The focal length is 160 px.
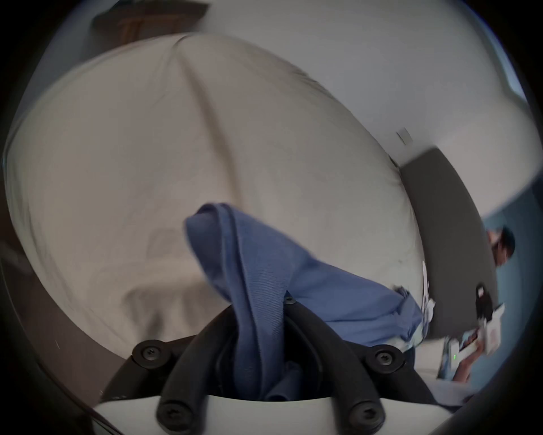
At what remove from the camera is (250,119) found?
33.1 centimetres

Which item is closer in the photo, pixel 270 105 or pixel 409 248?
pixel 270 105

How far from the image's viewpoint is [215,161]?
249 mm

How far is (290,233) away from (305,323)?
0.681 ft

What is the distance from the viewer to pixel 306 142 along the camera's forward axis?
41.4 centimetres

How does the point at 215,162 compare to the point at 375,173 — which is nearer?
the point at 215,162

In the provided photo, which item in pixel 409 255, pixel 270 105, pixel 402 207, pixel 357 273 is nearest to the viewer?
pixel 357 273

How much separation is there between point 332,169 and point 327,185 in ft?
0.265

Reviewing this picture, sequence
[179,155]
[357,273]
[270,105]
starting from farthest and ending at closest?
[270,105] > [357,273] > [179,155]

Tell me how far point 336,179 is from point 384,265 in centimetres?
30.8

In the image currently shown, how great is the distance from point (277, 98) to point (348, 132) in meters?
0.444

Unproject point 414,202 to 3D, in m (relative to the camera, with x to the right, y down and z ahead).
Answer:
(1.125, -0.124, 0.944)

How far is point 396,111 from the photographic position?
2.782 ft

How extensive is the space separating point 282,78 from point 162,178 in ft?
2.478

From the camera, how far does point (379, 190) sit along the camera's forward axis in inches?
23.69

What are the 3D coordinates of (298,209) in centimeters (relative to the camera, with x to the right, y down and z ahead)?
(5.1, -1.6, 30.1)

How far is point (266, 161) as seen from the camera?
0.304m

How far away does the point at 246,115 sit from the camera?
0.330 meters

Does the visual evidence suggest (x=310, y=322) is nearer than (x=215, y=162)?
Yes

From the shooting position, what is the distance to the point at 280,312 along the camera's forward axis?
3.22 inches

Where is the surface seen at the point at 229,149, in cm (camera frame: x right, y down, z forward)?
(-7.7, -12.4, 26.9)

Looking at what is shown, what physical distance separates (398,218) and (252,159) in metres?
0.765

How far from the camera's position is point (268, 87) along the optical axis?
45.8cm
